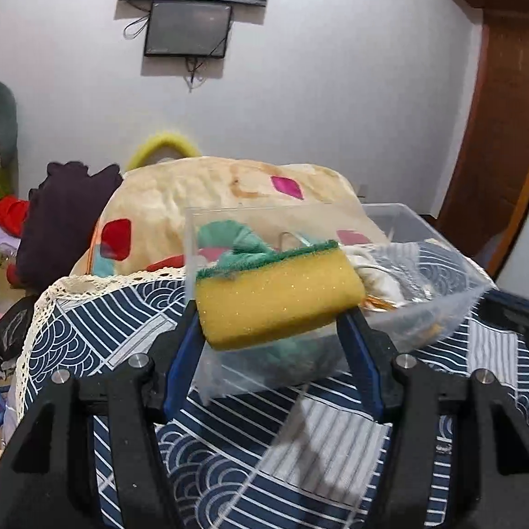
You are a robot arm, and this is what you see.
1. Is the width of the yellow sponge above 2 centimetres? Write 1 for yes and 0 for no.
1
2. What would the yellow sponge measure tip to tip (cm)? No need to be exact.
6 centimetres
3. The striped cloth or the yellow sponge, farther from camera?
the striped cloth
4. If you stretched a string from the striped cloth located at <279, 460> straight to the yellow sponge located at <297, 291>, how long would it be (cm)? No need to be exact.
13 centimetres
